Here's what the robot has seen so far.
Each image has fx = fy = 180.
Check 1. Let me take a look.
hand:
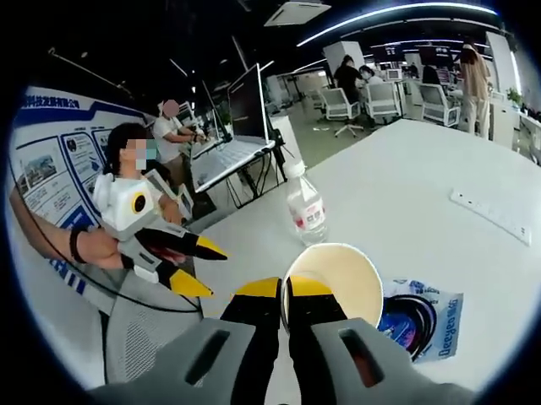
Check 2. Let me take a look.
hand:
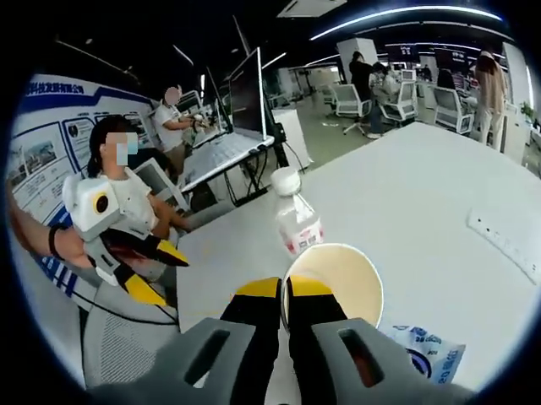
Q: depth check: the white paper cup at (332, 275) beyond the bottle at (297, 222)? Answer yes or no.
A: no
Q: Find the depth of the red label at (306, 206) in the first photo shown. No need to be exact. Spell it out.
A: twenty-seven centimetres
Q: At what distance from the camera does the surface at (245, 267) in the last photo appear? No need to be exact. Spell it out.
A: thirty-one centimetres
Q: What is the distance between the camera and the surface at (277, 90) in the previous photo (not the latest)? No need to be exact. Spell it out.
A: four hundred eighty-nine centimetres
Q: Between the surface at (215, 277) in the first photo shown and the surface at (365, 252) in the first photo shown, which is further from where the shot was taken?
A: the surface at (215, 277) in the first photo shown
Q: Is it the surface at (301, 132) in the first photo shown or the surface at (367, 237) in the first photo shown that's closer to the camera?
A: the surface at (367, 237) in the first photo shown
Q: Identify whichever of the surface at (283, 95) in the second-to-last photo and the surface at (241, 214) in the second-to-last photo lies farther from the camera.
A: the surface at (283, 95) in the second-to-last photo
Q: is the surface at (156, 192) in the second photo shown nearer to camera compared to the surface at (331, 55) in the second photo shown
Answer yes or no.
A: yes
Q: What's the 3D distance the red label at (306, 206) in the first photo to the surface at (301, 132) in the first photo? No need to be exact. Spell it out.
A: four hundred ten centimetres
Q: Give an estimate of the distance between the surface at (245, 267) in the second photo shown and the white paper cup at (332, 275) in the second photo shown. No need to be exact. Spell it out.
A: twenty-four centimetres
